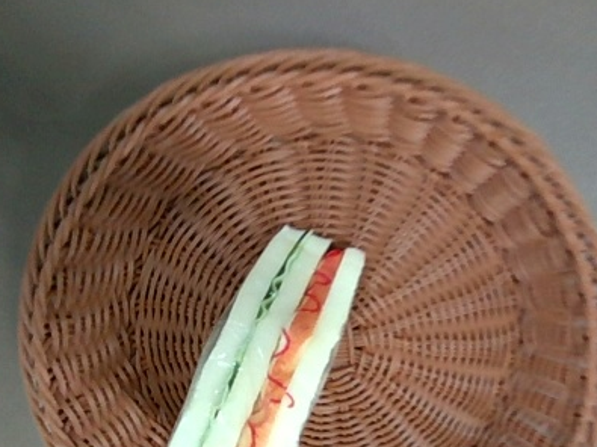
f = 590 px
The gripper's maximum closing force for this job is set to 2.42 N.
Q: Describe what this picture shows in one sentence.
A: A sandwich with green and red-orange layers of filling is seen from above over a round brown wicker basket on a grey surface.
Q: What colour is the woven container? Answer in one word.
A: Brown
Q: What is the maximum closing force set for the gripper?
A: The maximum closing force is set to 2.42 N.
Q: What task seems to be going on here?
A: Picking or placing food
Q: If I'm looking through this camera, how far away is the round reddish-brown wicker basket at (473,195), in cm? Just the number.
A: 30.1
